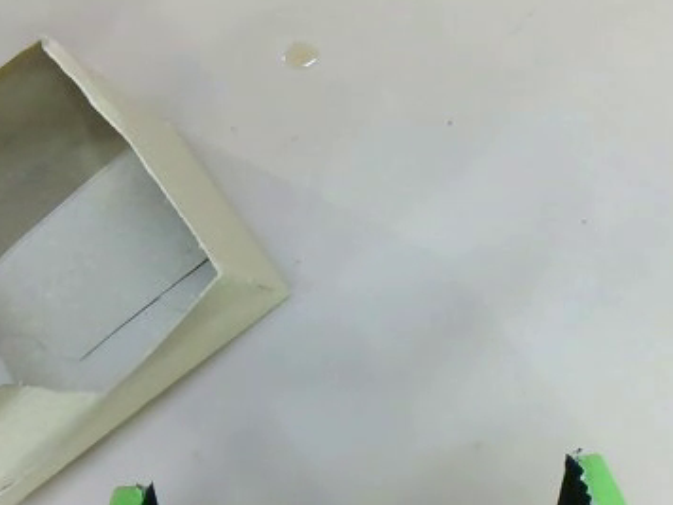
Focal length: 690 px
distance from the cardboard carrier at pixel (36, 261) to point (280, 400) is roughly 11.4 centimeters
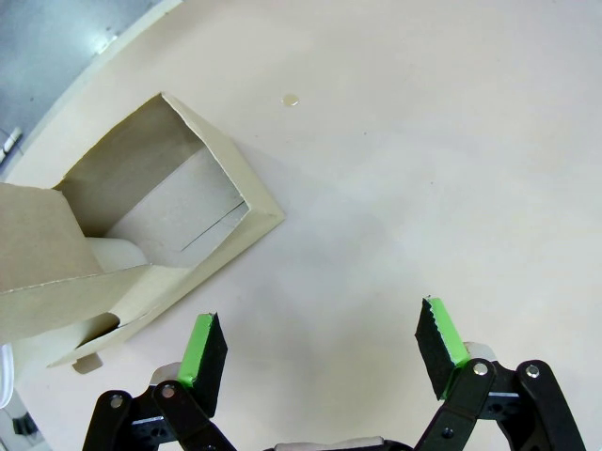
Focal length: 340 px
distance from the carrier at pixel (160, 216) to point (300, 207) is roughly 11.5 centimeters
